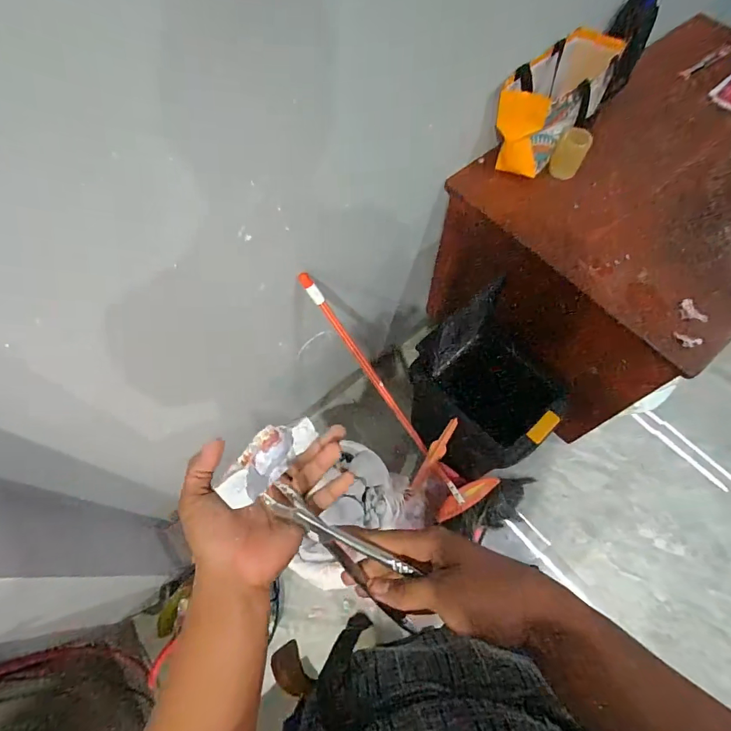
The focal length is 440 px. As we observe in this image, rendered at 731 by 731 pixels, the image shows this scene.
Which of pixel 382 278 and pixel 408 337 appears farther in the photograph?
pixel 408 337

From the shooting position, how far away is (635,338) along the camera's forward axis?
2.923ft

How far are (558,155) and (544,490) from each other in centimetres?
99.8

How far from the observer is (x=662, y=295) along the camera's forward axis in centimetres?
89.5

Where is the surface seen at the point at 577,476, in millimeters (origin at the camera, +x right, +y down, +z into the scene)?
(678, 355, 1412)

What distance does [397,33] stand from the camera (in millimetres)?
839

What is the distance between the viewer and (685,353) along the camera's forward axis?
83.2 cm

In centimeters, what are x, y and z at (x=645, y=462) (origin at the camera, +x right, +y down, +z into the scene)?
(88.9, 30.9, 140.4)

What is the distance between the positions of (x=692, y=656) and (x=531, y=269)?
116.6cm

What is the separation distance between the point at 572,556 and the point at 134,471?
49.96 inches

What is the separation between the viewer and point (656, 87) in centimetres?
122.2

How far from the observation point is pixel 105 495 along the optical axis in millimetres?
890

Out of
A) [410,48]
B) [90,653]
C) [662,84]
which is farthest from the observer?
[662,84]

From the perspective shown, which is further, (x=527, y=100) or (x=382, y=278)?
(x=382, y=278)

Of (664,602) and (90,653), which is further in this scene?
(664,602)

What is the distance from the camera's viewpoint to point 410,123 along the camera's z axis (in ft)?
3.07

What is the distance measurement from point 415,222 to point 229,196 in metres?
0.51

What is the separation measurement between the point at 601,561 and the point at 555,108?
1230 mm

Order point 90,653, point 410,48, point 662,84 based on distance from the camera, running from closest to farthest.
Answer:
point 410,48
point 90,653
point 662,84

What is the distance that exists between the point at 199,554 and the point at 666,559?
57.53 inches

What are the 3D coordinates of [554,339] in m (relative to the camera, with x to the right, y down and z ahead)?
(0.448, -0.061, 1.046)

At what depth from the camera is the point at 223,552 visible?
361 millimetres

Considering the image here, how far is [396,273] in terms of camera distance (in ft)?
3.75
